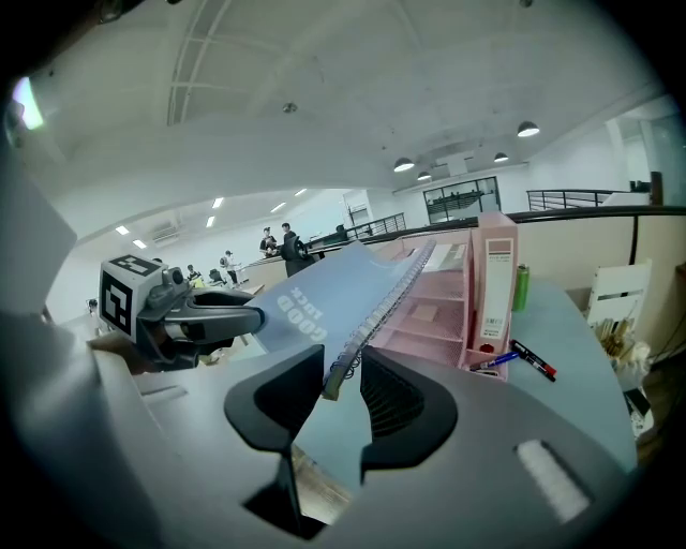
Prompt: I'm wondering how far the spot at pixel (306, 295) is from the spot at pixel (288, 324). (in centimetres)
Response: About 3.8 cm

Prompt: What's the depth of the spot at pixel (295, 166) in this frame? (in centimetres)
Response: About 277.8 cm

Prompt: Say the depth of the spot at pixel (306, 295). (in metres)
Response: About 0.179 m

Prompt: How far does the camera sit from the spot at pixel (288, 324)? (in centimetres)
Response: About 15.7 cm

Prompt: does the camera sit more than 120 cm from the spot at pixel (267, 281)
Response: Yep

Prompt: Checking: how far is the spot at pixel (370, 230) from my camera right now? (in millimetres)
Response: About 5112 mm

